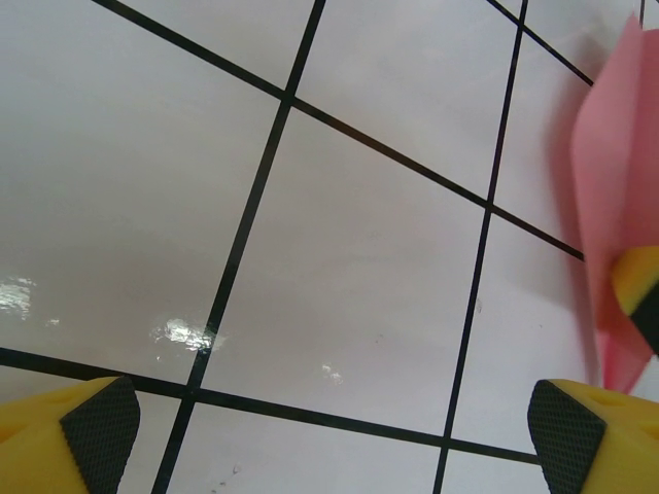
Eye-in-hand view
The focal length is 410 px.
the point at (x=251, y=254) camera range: 5 inches.
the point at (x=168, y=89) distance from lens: 5 inches.
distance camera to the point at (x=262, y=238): 5 inches.
